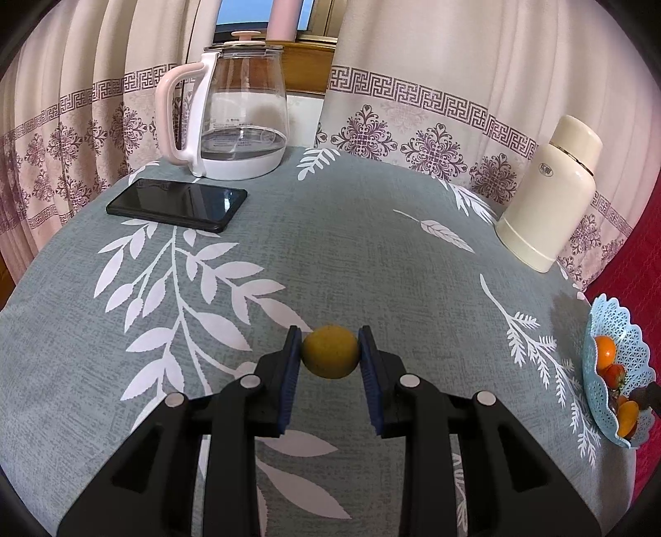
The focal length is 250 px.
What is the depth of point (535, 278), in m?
0.275
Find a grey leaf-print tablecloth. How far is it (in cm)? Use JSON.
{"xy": [351, 256], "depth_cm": 22.9}
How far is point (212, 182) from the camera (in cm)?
29.8
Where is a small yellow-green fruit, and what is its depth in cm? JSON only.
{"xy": [329, 351], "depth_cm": 10.9}
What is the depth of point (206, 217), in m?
0.221
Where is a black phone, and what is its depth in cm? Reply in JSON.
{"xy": [178, 205], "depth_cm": 22.9}
